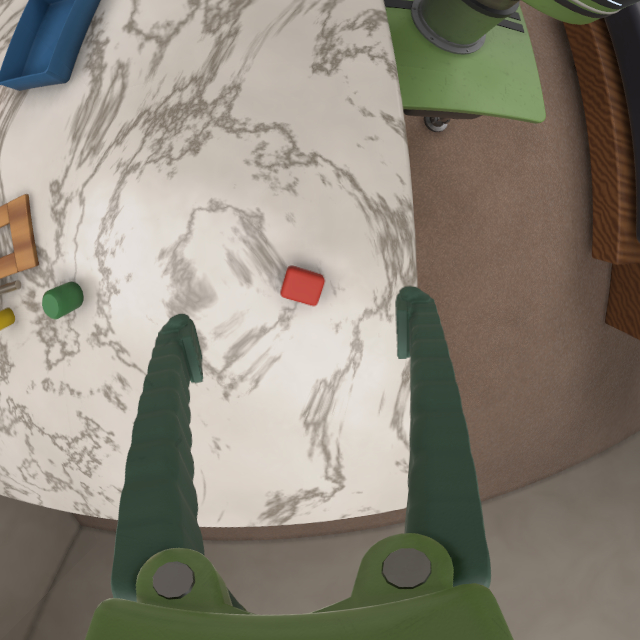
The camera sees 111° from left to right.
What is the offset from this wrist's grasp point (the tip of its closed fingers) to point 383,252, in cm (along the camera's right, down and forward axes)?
(10.2, -9.4, 19.4)

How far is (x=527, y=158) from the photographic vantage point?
1.109m

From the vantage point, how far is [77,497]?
0.548 meters

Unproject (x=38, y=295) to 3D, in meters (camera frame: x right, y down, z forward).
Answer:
(-0.464, -0.040, 0.403)

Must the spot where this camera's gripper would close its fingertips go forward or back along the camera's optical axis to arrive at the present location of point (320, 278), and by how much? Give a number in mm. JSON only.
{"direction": "forward", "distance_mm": 171}

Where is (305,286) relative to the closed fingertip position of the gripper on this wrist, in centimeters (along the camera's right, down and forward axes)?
(-0.1, -4.5, 17.1)

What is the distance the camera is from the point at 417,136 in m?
1.072

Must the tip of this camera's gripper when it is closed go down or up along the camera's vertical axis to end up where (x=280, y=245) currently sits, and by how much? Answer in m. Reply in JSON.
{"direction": "up", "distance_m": 0.100}

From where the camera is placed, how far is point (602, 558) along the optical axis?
102.3cm

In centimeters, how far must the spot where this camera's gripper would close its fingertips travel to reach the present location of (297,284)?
17.6

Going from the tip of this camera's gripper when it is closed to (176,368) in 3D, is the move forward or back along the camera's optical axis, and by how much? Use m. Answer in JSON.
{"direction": "back", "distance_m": 0.077}

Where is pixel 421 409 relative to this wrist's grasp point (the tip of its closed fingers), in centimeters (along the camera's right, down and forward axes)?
(5.1, 2.6, -13.0)

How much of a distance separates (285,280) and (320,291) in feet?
0.149

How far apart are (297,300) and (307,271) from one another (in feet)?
0.126

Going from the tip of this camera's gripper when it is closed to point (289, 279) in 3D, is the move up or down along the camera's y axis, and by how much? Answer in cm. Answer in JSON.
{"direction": "up", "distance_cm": 5.4}

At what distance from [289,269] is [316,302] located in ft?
0.176

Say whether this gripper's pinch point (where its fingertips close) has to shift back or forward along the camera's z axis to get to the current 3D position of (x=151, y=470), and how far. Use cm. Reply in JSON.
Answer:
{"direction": "back", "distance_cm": 15.0}

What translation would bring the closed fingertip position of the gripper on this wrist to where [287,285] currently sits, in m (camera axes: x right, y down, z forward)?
(-0.023, -0.047, 0.169)

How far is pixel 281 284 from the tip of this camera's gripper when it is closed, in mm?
208

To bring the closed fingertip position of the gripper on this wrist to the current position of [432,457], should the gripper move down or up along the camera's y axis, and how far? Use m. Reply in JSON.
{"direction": "down", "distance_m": 0.033}
